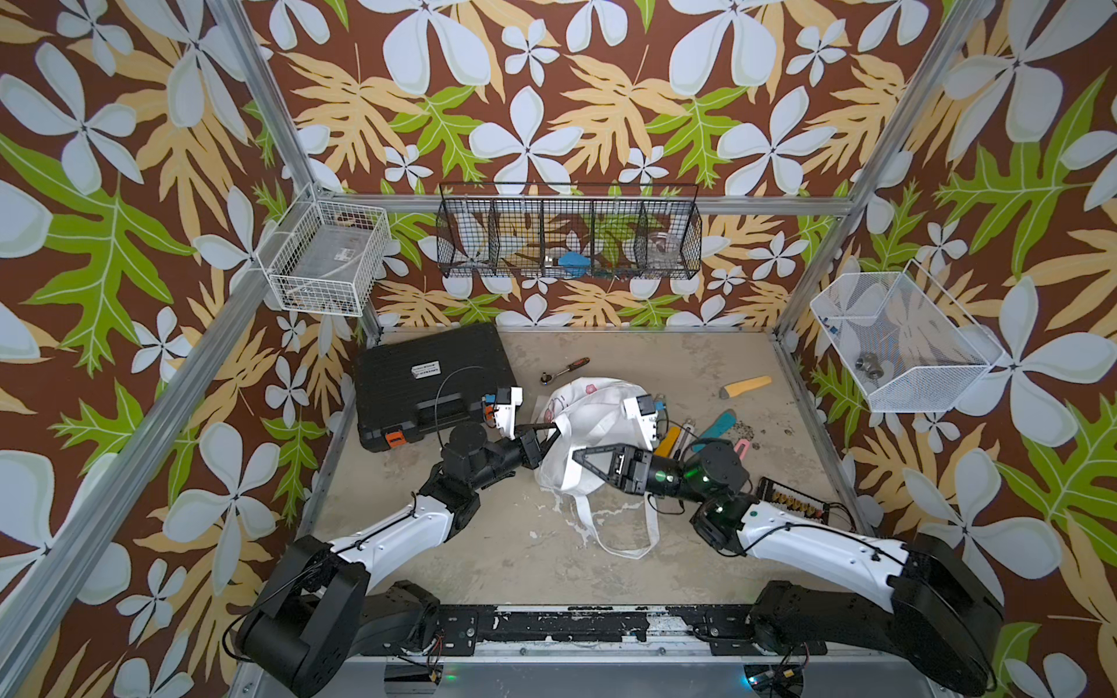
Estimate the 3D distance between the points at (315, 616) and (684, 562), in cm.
66.2
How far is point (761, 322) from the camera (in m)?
1.26
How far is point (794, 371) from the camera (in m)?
1.21
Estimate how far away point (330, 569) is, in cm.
46.4
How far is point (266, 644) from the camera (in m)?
0.42
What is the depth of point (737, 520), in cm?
58.5
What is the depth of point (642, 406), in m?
0.64
